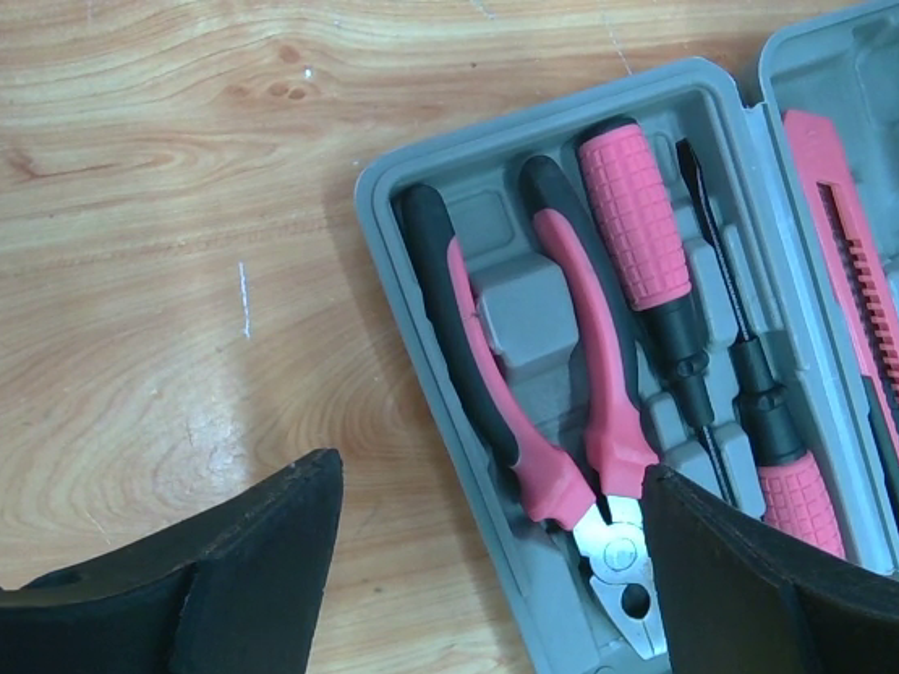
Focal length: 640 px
Operator: If the camera had to face away from the thick pink-handled screwdriver seen at (x=794, y=490), which way would it rotate, right or left?
Robot: left
Operator: If the image were mistakenly rotated a full 360 degrees, which side of centre would the thick pink-handled screwdriver seen at (x=794, y=490) land on, left or right?
Robot: right
